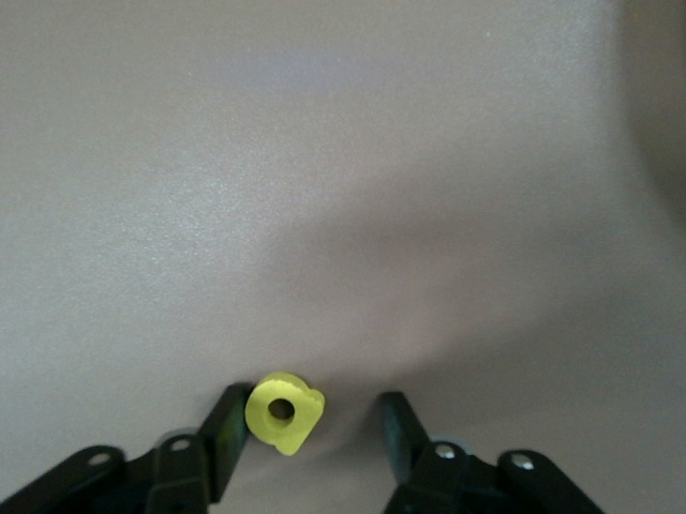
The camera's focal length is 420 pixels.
- At what distance from the camera does the spot at pixel (659, 467) appear, in centimeters?
= 14.8
- the depth at the spot at pixel (132, 298), in centimeters?
= 15.3
- What distance is the spot at pixel (65, 310) from the camera at, in centimeters?
= 15.5
- Please report the distance between the lens and the spot at pixel (338, 55). In centimeters, please.
= 14.2
- How far back from the lens is the spot at pixel (412, 80), in centimeters?
= 14.2
- Range to the spot at pixel (599, 346), in centimeters?
= 14.6
- Find the depth of the spot at pixel (323, 78). In centimeters, please.
= 14.3
